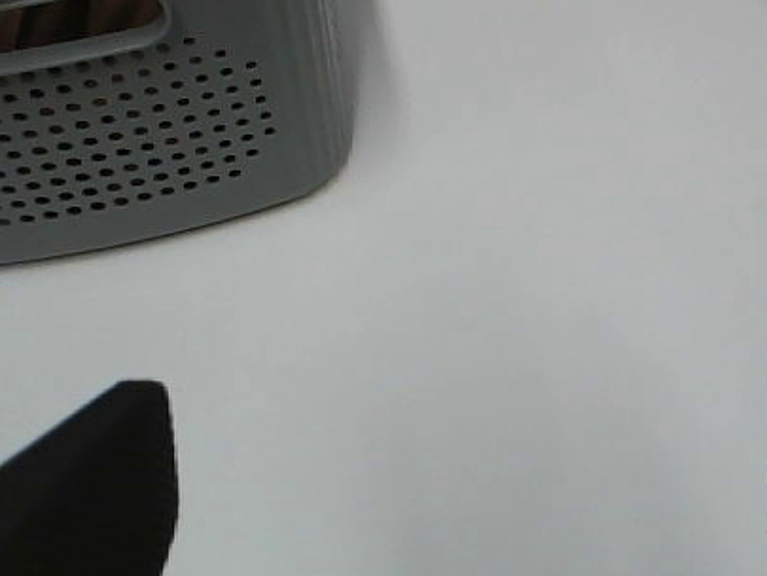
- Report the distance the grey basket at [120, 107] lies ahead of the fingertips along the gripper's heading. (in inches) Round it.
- ~10 inches
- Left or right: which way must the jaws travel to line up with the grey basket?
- left
